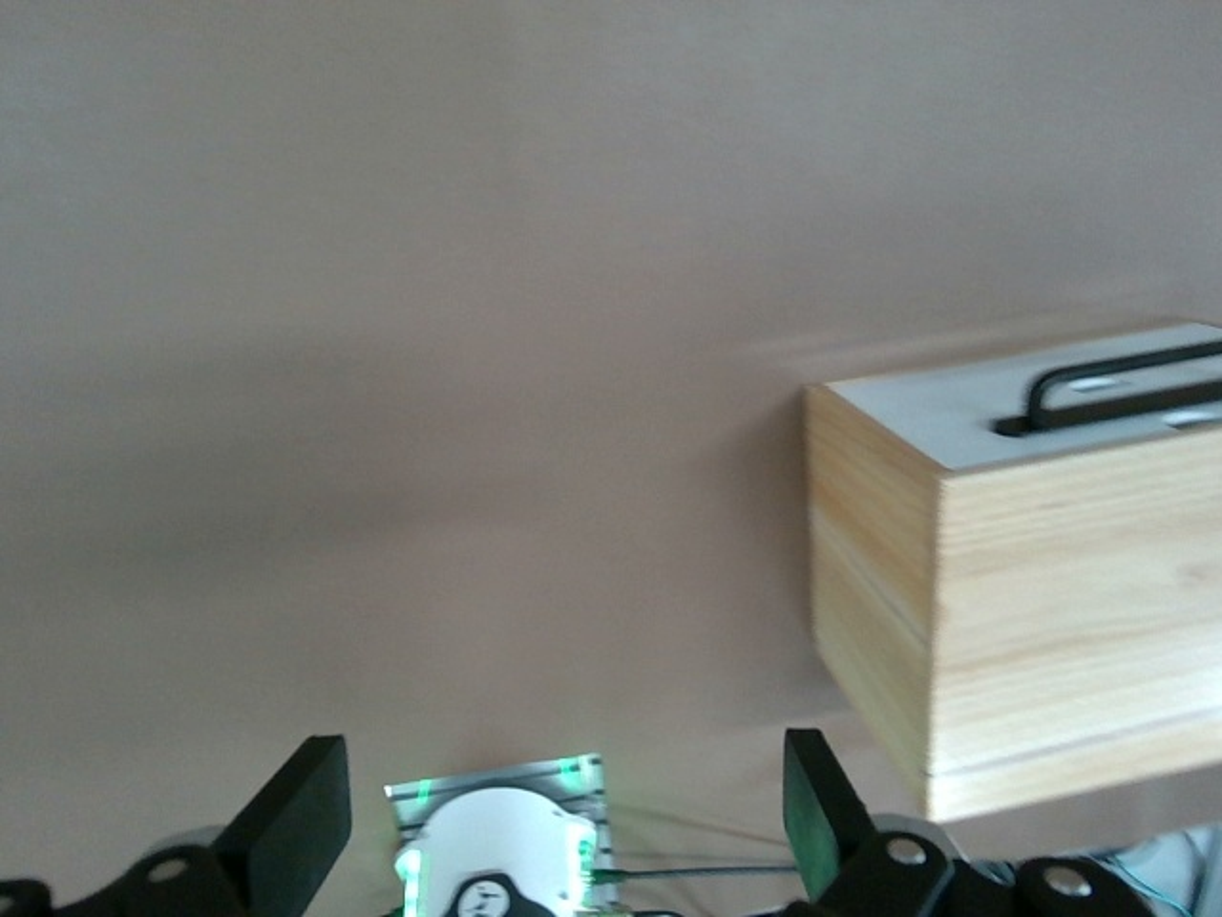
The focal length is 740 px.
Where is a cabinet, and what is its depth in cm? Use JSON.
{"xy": [1032, 612], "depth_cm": 44.6}
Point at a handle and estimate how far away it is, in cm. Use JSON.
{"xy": [1117, 379], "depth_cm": 50.0}
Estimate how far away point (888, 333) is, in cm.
58.0
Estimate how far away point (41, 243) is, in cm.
47.5
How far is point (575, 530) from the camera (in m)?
0.605
